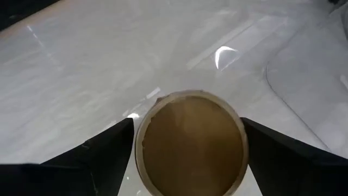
Input: Find the distance between the tan-lidded jar seen at (x=189, y=142) and the camera. (Unit: m) No need to be exact. Leave out the unit.
Output: 0.09
